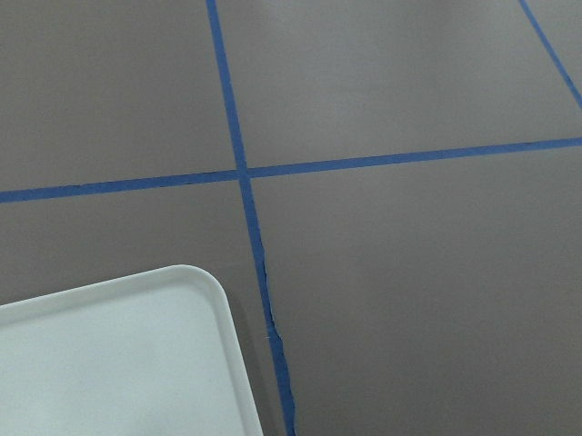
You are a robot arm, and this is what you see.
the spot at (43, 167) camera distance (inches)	13.6
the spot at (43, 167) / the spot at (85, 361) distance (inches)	6.4
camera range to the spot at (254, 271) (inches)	13.3
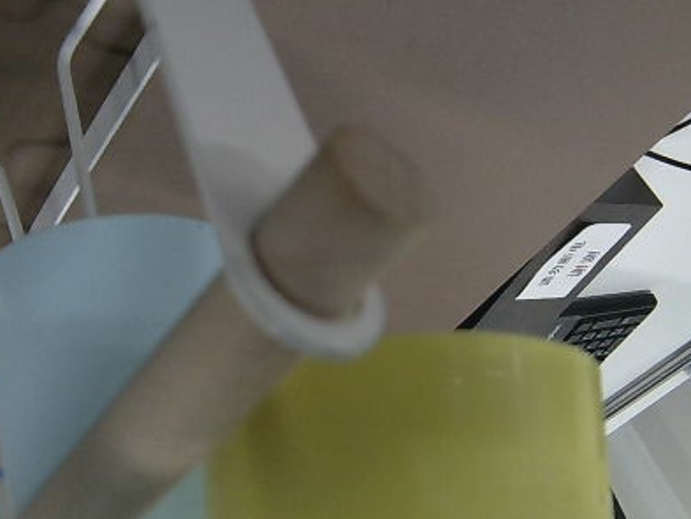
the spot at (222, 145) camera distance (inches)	3.5
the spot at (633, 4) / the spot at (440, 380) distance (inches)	10.5
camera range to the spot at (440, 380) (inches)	4.3
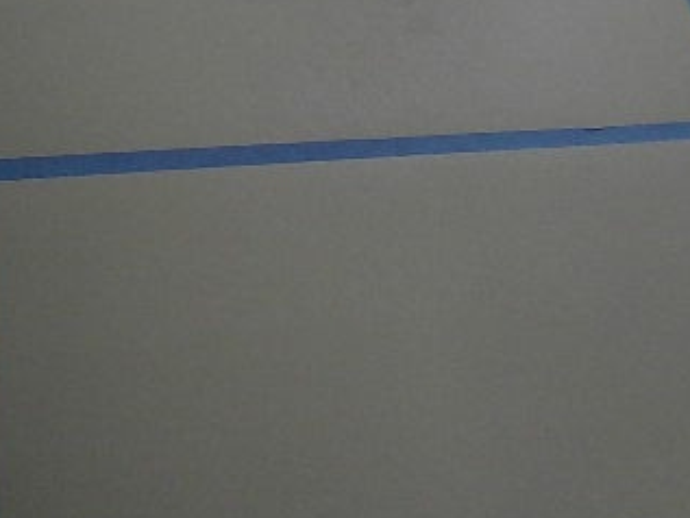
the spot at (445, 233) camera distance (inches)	18.4
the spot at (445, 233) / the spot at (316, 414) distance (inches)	4.2
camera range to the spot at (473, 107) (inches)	19.6
